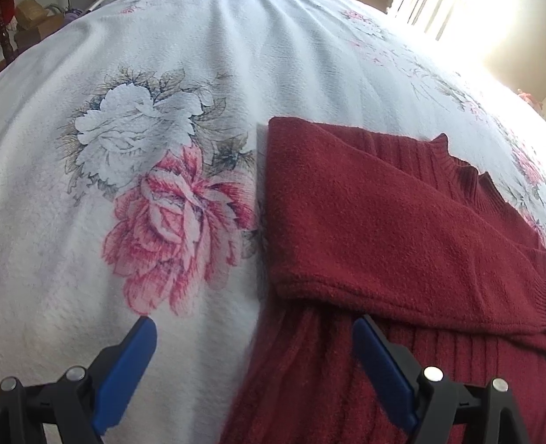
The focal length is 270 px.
[request] depth from camera for the spot at pixel [133, 246]
(in inches) A rough figure will do. Format: JSON
[reply] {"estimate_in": 6}
[request] Which of the spot at pixel [96, 206] and the spot at pixel [196, 333] is at the front, depth-wise? Format: JSON
[reply] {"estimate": "spot at pixel [196, 333]"}
[request] Not the pixel distance, the real one: how far is the spot at pixel [239, 280] from the spot at pixel [412, 305]? (in inches) A rough figure will do. Format: JSON
[reply] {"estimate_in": 4}
